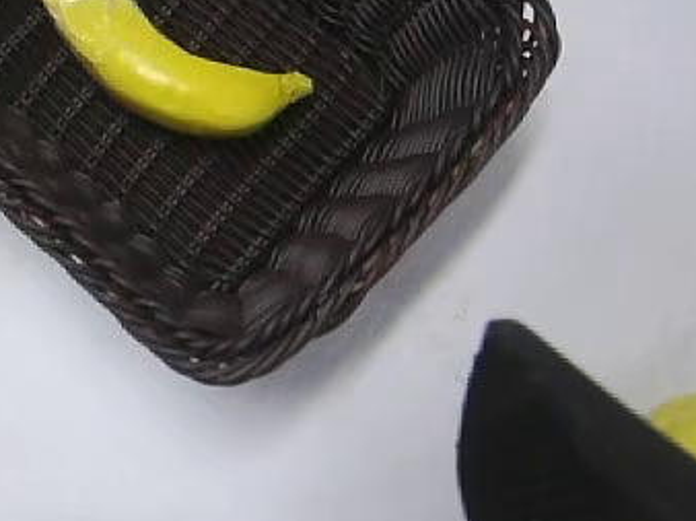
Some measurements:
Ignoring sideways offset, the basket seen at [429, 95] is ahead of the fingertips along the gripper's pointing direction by 27.5 cm.
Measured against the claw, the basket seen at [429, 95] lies right.
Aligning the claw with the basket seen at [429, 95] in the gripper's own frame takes 8.8 cm right and 5.3 cm down.
